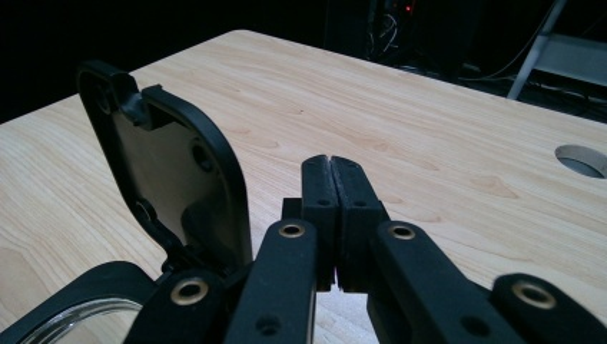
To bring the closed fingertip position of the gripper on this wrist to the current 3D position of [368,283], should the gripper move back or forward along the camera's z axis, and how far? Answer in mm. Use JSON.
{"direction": "back", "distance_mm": 33}

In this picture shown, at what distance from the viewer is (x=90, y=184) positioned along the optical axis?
0.286 meters

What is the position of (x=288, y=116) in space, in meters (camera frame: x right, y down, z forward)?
(-0.017, -0.064, 0.362)

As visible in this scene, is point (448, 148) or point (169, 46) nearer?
point (448, 148)

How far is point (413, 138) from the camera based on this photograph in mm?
329

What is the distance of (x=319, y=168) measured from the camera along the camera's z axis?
10.2cm

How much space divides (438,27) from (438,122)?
1.348 metres

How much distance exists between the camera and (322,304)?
0.203 metres

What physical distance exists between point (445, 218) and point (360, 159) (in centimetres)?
9.5

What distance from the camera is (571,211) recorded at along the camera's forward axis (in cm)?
25.6

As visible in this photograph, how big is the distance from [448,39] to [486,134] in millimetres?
1274

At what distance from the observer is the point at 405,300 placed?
0.186 ft

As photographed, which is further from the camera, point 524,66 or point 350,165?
point 524,66

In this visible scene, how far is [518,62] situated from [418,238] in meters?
1.887

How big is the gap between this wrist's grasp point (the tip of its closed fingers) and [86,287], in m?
0.105

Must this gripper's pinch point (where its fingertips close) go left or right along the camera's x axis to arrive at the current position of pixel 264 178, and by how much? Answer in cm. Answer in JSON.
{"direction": "left", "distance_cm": 4.5}

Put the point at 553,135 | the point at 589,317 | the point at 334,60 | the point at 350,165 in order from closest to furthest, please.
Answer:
the point at 589,317
the point at 350,165
the point at 553,135
the point at 334,60

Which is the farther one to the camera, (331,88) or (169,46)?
(169,46)

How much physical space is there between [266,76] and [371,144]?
0.195 metres

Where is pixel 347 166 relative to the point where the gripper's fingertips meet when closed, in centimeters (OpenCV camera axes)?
(0.6, -0.8, -1.0)

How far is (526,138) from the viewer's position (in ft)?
1.073

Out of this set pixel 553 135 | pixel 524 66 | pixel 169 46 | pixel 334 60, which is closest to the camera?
pixel 553 135

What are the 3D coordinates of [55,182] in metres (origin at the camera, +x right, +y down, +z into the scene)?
(-0.231, 0.010, 0.288)

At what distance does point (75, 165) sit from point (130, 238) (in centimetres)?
12.4

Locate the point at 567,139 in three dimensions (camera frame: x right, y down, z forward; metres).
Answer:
(0.278, -0.034, 0.325)

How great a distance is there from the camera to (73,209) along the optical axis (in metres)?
0.264

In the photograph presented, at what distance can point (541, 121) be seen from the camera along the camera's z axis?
0.350m
